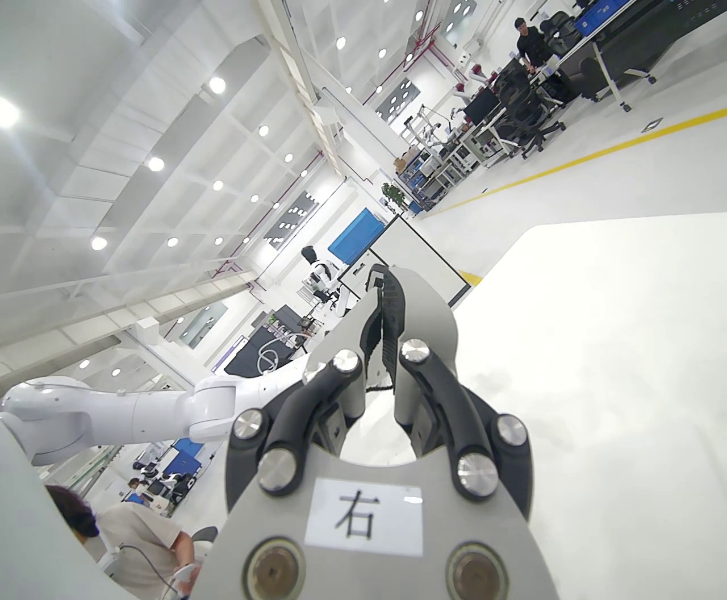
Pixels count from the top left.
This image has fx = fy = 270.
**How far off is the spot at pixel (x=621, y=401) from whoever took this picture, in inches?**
~8.8in

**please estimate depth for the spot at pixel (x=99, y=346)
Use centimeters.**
~376.6cm

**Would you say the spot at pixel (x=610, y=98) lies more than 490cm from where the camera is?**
no

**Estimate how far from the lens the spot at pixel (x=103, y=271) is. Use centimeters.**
~373.1cm

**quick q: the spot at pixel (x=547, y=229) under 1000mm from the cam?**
yes

